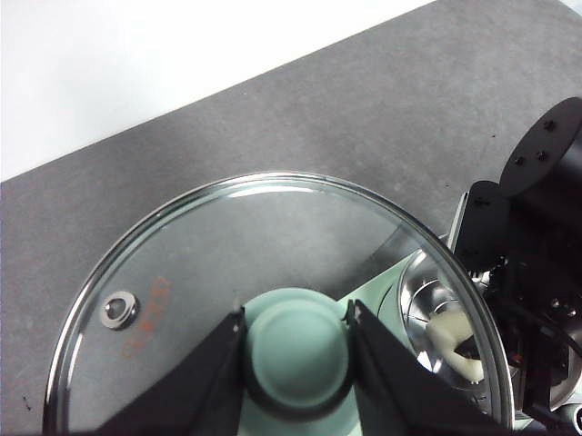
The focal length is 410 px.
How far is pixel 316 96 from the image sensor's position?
646 millimetres

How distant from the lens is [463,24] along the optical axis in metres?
0.75

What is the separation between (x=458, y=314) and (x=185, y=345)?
0.11 metres

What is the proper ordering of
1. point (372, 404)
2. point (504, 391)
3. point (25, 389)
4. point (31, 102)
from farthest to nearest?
point (31, 102), point (25, 389), point (504, 391), point (372, 404)

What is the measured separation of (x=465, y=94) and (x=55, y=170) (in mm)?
612

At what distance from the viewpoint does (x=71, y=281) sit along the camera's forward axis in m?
0.48

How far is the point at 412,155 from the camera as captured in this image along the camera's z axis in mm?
597

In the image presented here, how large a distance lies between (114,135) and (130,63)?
119 millimetres

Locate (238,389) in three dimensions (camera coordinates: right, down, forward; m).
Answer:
(-0.015, 0.043, 0.105)

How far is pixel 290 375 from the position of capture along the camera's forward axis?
9.9cm

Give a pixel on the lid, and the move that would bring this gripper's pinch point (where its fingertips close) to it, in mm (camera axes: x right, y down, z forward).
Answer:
(201, 272), offset (-38, -9, 37)

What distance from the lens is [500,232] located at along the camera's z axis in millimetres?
244

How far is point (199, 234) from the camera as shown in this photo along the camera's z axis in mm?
162

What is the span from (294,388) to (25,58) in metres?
0.48

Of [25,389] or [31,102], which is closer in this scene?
[25,389]

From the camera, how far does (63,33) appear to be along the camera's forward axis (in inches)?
16.93

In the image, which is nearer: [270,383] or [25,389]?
[270,383]

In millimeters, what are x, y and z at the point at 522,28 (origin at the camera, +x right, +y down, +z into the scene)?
(406, -344, 750)
